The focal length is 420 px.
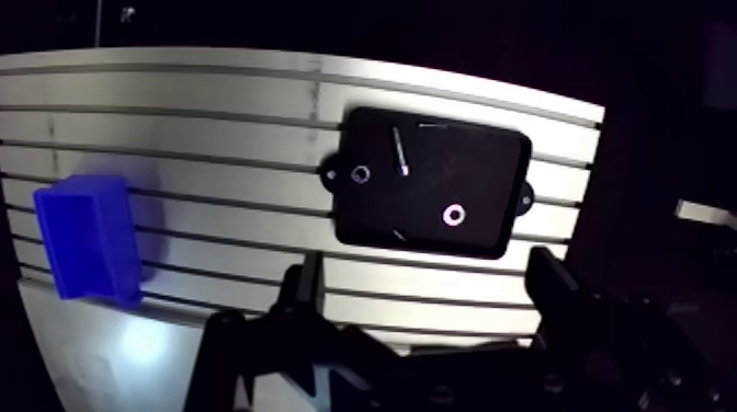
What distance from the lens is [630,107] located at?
1.329 m

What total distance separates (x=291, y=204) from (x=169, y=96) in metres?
0.184

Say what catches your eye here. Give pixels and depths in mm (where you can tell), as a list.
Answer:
- bright ring [452,216]
- blue bin [87,236]: 481 mm
- black tray [484,164]: 443 mm

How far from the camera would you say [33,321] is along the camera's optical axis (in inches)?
21.21

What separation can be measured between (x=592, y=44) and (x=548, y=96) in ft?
3.759

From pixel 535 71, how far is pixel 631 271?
1039 millimetres

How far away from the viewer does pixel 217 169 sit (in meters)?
0.454

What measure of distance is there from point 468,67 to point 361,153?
1.026 metres

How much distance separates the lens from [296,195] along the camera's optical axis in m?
0.464

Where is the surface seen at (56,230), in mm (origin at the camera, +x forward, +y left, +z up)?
(427, 367, -25)

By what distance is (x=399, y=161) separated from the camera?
43.2cm

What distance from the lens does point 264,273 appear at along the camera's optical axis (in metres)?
0.501

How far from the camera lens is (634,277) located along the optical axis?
1618mm

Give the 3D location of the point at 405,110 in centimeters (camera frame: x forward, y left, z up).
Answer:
(42.7, -5.5, 10.4)

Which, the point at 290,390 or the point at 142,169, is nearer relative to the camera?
the point at 142,169

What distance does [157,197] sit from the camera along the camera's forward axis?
1.535ft

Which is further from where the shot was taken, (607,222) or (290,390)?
(607,222)

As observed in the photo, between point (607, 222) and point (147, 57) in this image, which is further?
point (607, 222)
